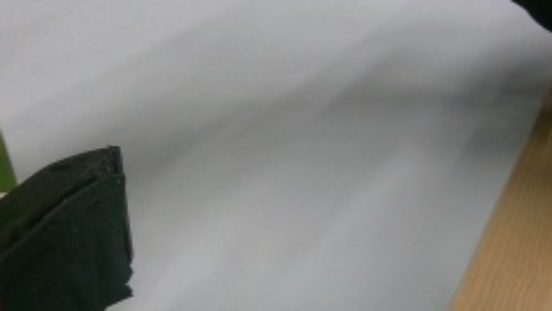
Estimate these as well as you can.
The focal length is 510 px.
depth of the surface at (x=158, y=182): 9.8 inches
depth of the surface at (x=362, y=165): 10.1 inches
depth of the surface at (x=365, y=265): 8.1 inches
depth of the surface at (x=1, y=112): 11.9 inches
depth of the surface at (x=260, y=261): 8.2 inches
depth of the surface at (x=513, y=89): 12.1 inches
